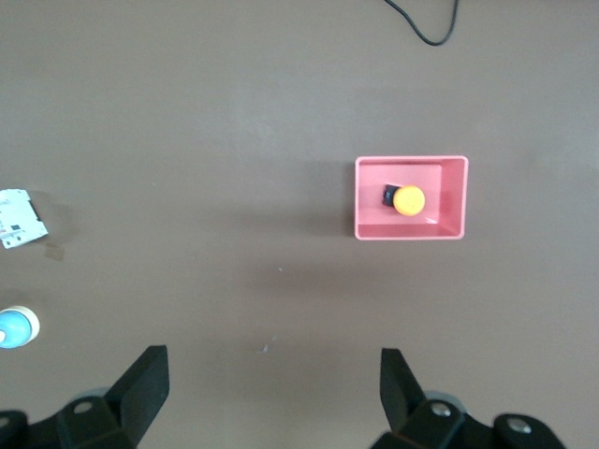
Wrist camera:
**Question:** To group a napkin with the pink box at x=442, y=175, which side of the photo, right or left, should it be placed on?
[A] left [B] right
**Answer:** [B] right

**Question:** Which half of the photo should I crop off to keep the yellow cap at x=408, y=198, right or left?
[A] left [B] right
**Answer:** [A] left

